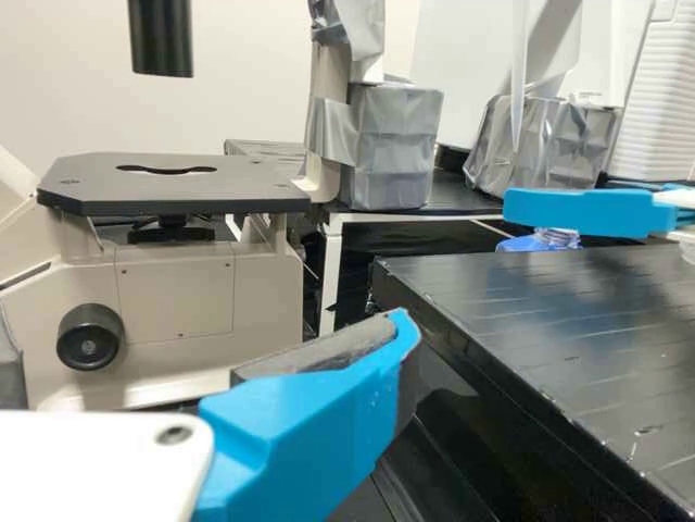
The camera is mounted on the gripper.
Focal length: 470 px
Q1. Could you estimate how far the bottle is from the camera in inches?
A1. 16.9 in.

